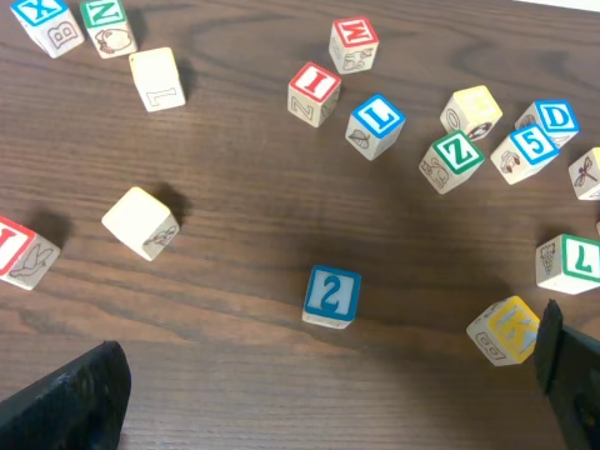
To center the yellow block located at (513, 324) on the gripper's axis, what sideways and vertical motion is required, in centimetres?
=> Right 11.3 centimeters, then down 8.6 centimeters
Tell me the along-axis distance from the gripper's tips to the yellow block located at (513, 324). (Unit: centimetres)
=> 12.6 centimeters
